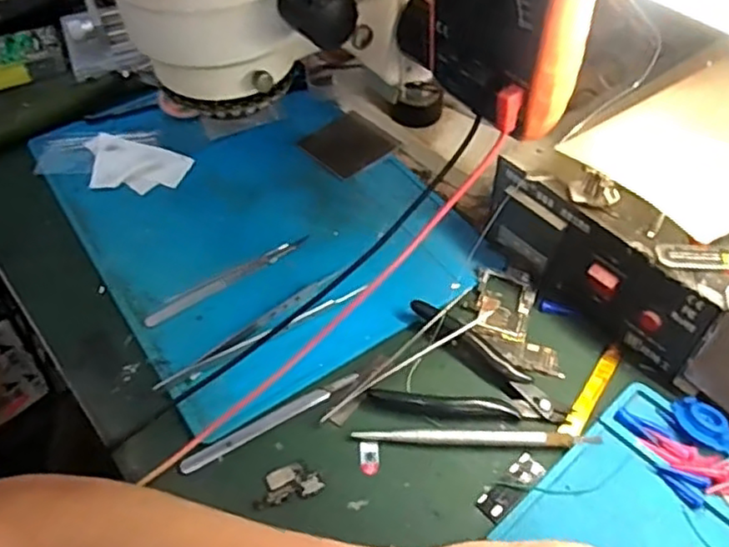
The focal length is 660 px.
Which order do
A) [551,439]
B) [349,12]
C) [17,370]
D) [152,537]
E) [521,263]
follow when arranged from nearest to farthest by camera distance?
[152,537], [349,12], [551,439], [521,263], [17,370]

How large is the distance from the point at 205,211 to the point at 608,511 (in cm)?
34.7

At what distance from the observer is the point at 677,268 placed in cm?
36.3

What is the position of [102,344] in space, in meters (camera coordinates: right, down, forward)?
(-0.175, 0.047, 0.441)

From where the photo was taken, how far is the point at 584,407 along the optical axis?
40.6 cm

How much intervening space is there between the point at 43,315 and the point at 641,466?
0.395 m

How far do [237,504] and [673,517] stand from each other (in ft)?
0.789

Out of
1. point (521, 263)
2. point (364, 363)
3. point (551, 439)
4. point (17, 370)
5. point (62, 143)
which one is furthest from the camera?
point (17, 370)

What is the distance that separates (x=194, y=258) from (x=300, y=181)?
0.107 m

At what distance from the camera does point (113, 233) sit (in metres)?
0.503

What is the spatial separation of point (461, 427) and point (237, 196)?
25.2 cm

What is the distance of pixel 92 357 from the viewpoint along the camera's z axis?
0.434 meters

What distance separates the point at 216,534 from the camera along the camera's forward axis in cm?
29.9

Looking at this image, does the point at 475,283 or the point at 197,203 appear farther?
the point at 197,203

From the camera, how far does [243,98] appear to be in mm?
396

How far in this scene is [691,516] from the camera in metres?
0.360

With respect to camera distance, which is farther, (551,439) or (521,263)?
(521,263)

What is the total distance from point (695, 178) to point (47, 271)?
17.32 inches

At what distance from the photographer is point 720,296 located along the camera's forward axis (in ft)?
1.150

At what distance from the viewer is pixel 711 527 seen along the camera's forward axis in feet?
1.166

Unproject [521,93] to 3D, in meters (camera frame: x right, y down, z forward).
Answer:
(0.081, -0.092, 0.341)

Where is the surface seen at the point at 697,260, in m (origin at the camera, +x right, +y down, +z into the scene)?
(0.183, -0.007, 0.365)

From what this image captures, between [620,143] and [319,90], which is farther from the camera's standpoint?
[319,90]
